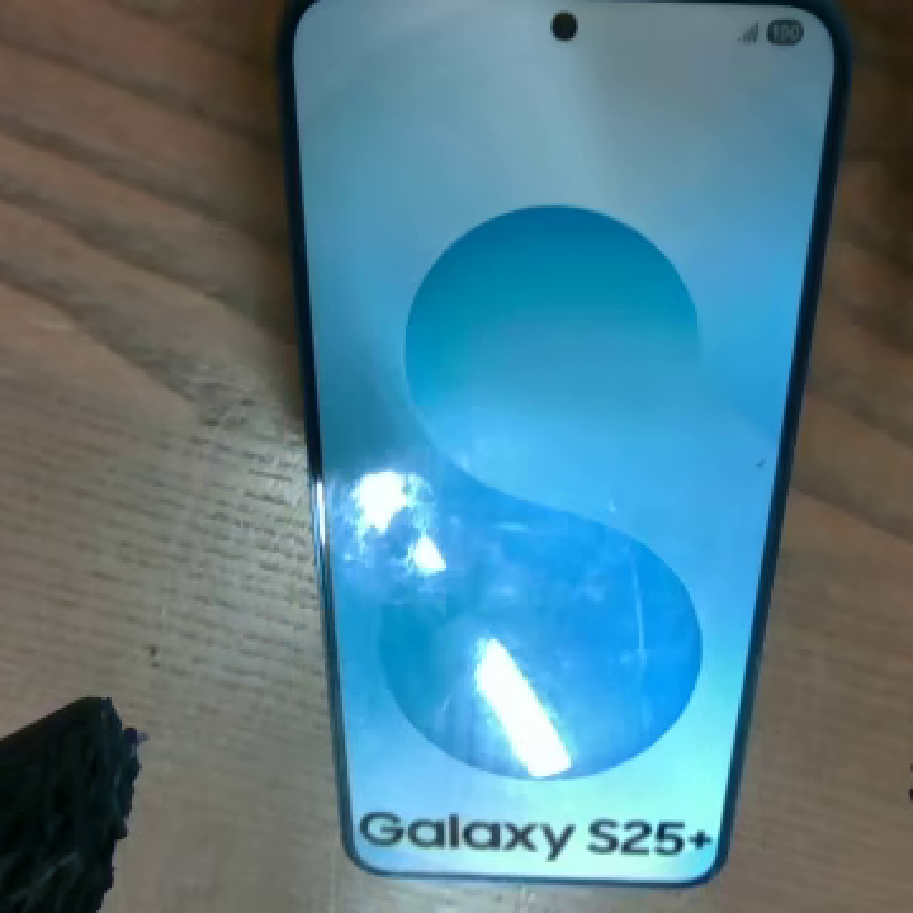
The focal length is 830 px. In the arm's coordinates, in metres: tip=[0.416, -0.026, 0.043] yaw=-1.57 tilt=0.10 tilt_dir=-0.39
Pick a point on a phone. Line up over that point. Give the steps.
Phone: pixel (564, 155)
Where the gripper would land: (518, 569)
Offset right in the image ≈ 0.006 m
Offset up in the image ≈ 0.064 m
Image right, in the arm's axes = (cos(yaw), sin(yaw)) = (cos(-1.57), sin(-1.57)) = (0.001, -1.000)
Image up, in the arm's axes = (-sin(yaw), cos(yaw)) = (1.000, 0.001)
Move = offset right * image right + offset up * image up = 0.006 * (0.001, -1.000) + 0.064 * (1.000, 0.001) = (0.064, -0.006) m
Goal = tip + move = (0.416, -0.026) + (0.064, -0.006) = (0.480, -0.032) m
Length of the move = sqrt(0.064^2 + (-0.006)^2) = 0.064 m
Lined up before the move (within 0.02 m)? 0.064 >= 0.02, so no
